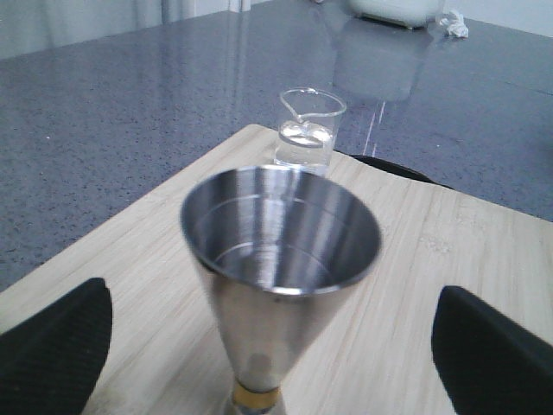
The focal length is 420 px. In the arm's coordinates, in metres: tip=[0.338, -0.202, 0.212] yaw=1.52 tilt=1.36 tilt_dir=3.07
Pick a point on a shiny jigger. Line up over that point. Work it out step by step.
Shiny jigger: at (282, 242)
Spot straight below the gripper: (262, 381)
Gap right in the picture: about 0.001 m
Gap up in the picture: about 0.020 m
Picture right, in the arm's axes = (cos(yaw), sin(yaw)) = (cos(1.52), sin(1.52)) = (0.051, 0.999)
Picture up, in the arm's axes = (-sin(yaw), cos(yaw)) = (-0.999, 0.051)
Move = gap right * picture right + gap up * picture up = 0.001 * (0.051, 0.999) + 0.020 * (-0.999, 0.051) = (-0.020, 0.002) m
Target = tip + move = (0.338, -0.202) + (-0.020, 0.002) = (0.318, -0.200) m
Length of the move = sqrt((-0.020)^2 + 0.002^2) = 0.02010 m
Lined up before the move (within 0.02 m)? 0.02010 >= 0.02, so no
